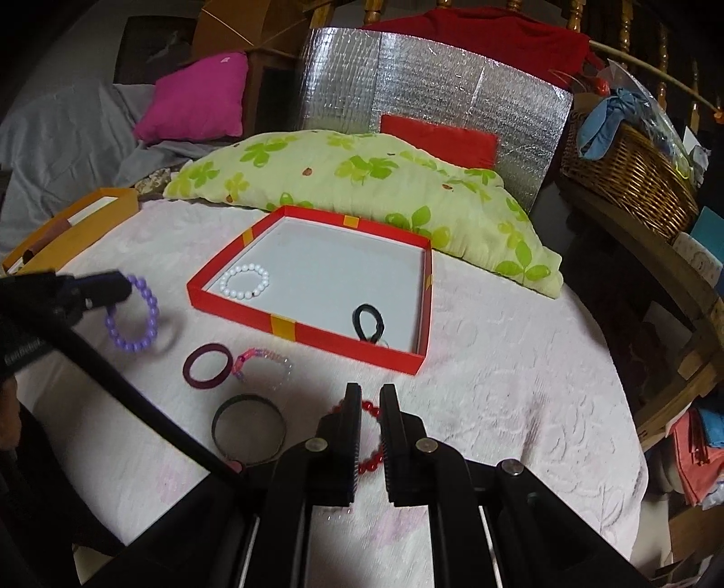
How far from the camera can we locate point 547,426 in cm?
25.3

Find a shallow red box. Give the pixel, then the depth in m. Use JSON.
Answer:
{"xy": [308, 337], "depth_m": 0.264}

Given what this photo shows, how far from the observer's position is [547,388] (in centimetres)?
30.0

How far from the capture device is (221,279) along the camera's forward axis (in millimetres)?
310

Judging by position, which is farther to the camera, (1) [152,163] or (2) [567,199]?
(2) [567,199]

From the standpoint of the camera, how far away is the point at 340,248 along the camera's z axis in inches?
16.49

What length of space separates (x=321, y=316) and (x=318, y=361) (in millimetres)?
60

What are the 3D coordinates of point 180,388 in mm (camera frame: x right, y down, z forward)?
(-171, 64, 207)

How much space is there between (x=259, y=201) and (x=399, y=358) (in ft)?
1.374

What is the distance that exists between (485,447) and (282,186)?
20.18 inches

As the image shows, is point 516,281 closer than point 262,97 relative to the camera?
Yes

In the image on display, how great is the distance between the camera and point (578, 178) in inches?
20.20

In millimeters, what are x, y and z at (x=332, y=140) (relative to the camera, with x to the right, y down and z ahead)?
(-75, -392, 521)

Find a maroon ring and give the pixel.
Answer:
(208,365)

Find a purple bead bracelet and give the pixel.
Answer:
(136, 317)

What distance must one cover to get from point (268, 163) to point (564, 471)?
67.5 cm

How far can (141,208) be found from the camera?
1.528ft

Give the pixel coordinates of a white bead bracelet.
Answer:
[245,281]

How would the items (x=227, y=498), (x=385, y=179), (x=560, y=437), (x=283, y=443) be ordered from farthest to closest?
(x=385, y=179) → (x=560, y=437) → (x=283, y=443) → (x=227, y=498)

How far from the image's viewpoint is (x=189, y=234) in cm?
39.0

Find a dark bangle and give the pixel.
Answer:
(250, 428)

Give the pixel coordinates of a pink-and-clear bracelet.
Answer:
[263,362]

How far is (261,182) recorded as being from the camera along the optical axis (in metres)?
0.462
